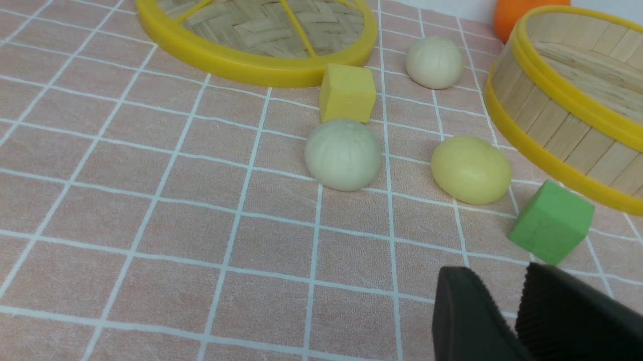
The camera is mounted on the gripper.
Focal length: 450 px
Question: Estimate the distance that separates the yellow bun seen at (x=471, y=169) and the white bun seen at (x=343, y=154). Use inches. Digits only.
Answer: 3.6

Question: Is the spot at (x=342, y=121) set back farther from the camera than the spot at (x=576, y=153)?
Answer: no

Question: closer to camera: the spot at (x=258, y=77) or the yellow bun seen at (x=471, y=169)?
Answer: yellow bun seen at (x=471, y=169)

Question: Please determine how far apart the spot at (x=23, y=120) and the spot at (x=342, y=121) are. Use inches. Digits only.
Answer: 8.0

Question: how far between the spot at (x=258, y=77) and the spot at (x=410, y=47)
Use inches. Digits only.
Answer: 7.5

Question: How far away from the viewer does the white bun seen at (x=343, y=154) sit (inches)? Digits only.
Answer: 11.5

Question: What distance separates the spot at (x=576, y=153) from the spot at (x=299, y=64) (inches)? Digits only.
Answer: 9.0

Question: What's the z-distance of the spot at (x=410, y=47) from the camera (inches)? Digits only.
Answer: 18.7

